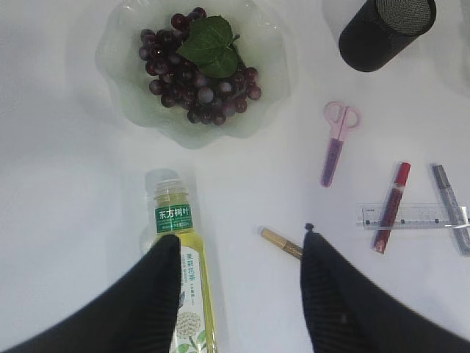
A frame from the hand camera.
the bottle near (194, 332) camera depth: 37 centimetres
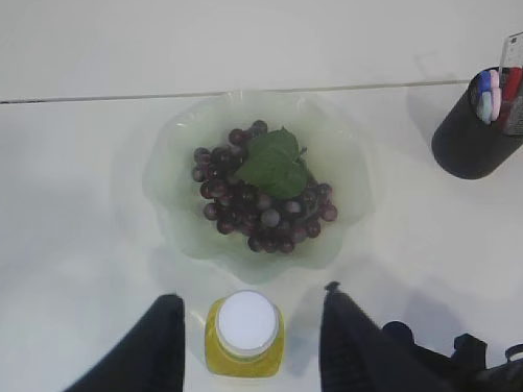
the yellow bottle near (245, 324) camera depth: 33 centimetres
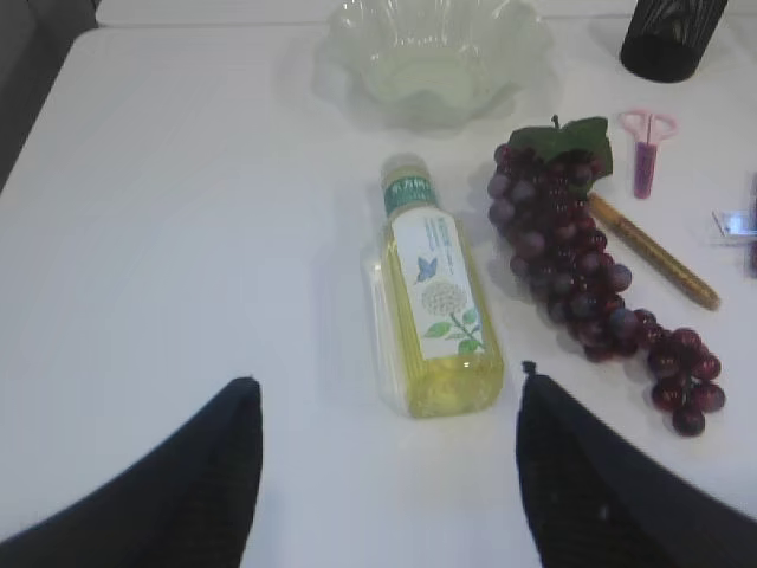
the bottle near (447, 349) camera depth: 34 centimetres
